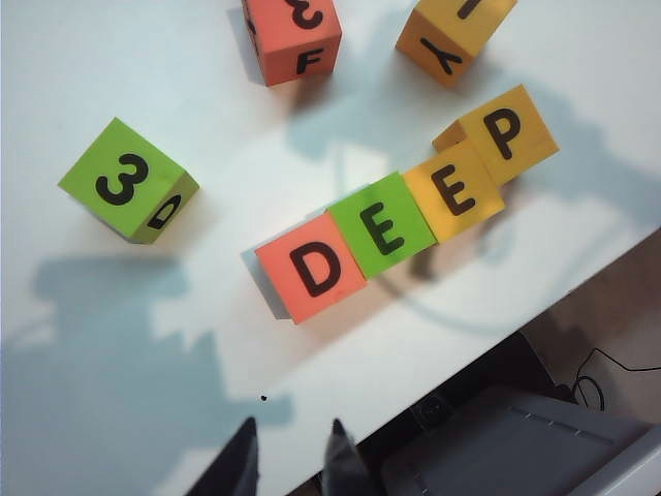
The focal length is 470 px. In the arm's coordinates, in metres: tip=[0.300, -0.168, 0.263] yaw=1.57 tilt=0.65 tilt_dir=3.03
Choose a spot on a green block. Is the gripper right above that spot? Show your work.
Green block: at (382, 224)
Spot straight below the gripper: (296, 349)
Error right in the image ≈ 0.050 m
Error up in the image ≈ 0.080 m
Image right, in the arm's axes = (cos(yaw), sin(yaw)) = (cos(1.57), sin(1.57)) = (0.001, 1.000)
Image up, in the arm's axes = (-sin(yaw), cos(yaw)) = (-1.000, 0.001)
Move = error right × image right + error up × image up = 0.050 × (0.001, 1.000) + 0.080 × (-1.000, 0.001) = (-0.080, 0.050) m
Target = tip + move = (0.300, -0.168) + (-0.080, 0.050) = (0.220, -0.118) m
Length of the move = √((-0.080)² + 0.050²) = 0.094 m
Lined up (within 0.02 m)? 0.094 ≥ 0.02, so no
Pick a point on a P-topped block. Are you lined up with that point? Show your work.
P-topped block: at (294, 33)
Spot straight below the gripper: (296, 349)
Error right in the image ≈ -0.008 m
Error up in the image ≈ 0.192 m
Image right, in the arm's axes = (cos(yaw), sin(yaw)) = (cos(1.57), sin(1.57)) = (0.001, 1.000)
Image up, in the arm's axes = (-sin(yaw), cos(yaw)) = (-1.000, 0.001)
Move = error right × image right + error up × image up = -0.008 × (0.001, 1.000) + 0.192 × (-1.000, 0.001) = (-0.192, -0.008) m
Target = tip + move = (0.300, -0.168) + (-0.192, -0.008) = (0.108, -0.176) m
Length of the move = √((-0.192)² + (-0.008)²) = 0.192 m
Lined up (within 0.02 m)? 0.192 ≥ 0.02, so no
